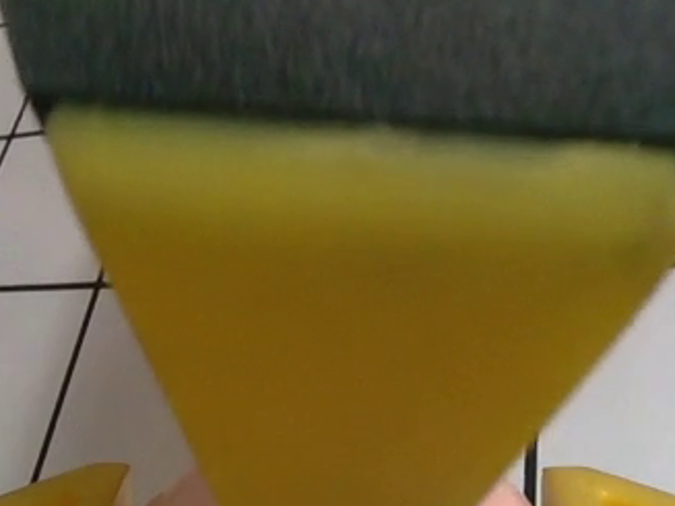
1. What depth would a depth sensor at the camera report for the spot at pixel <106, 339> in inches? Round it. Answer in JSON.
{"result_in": 14}
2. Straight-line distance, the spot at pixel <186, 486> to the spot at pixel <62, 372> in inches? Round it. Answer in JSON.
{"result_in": 12}
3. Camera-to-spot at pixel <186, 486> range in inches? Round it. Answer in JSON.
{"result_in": 3}
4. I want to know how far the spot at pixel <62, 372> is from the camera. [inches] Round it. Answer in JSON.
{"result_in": 14}
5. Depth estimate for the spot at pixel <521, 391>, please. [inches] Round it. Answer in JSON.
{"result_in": 2}
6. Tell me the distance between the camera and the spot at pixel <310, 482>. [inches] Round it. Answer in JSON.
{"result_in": 2}
